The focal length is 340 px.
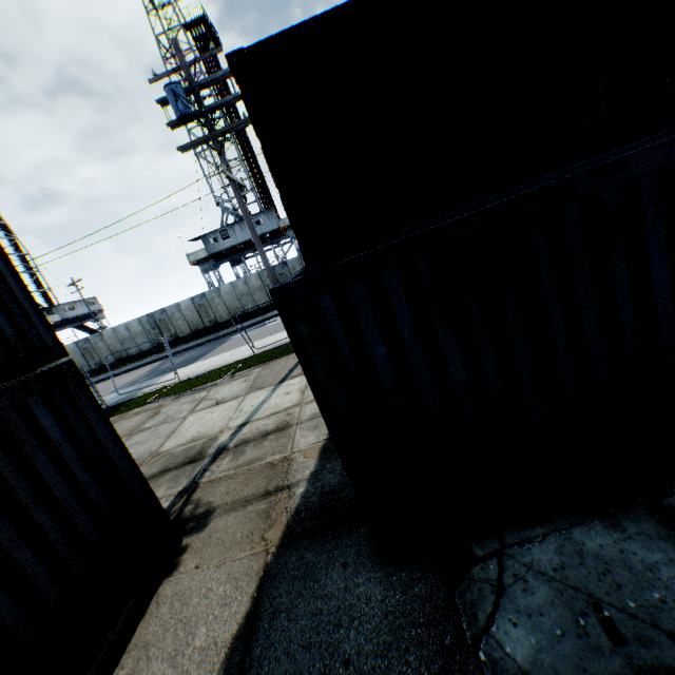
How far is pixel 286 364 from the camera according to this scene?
38.5 feet

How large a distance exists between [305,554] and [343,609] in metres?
0.87

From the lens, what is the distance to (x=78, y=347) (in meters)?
29.1

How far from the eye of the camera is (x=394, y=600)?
3.11 m

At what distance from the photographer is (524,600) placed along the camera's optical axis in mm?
2750

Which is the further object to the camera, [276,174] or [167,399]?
[167,399]

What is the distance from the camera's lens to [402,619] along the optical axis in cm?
294

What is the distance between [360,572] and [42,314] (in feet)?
20.6

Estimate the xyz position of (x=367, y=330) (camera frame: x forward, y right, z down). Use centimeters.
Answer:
(290, 26, -6)

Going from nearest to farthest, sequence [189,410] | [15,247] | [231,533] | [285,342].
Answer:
[231,533] < [189,410] < [285,342] < [15,247]

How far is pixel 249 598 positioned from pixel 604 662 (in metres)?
3.16

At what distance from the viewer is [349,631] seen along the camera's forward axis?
3.01 metres

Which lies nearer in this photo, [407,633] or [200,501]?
[407,633]

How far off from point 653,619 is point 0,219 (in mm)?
61022

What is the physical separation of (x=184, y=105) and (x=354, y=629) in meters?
11.8

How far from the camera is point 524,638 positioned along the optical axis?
2527mm

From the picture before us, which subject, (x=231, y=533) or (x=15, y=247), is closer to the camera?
(x=231, y=533)

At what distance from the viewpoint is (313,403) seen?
309 inches

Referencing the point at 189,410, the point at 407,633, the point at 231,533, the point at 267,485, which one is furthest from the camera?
the point at 189,410

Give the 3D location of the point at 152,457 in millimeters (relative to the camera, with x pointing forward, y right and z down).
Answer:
(8305, -4555, 2946)

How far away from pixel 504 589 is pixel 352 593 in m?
1.40

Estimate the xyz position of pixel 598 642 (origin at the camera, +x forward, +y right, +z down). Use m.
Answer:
(2.36, 1.83, 2.14)

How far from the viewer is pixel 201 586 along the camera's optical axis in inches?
159
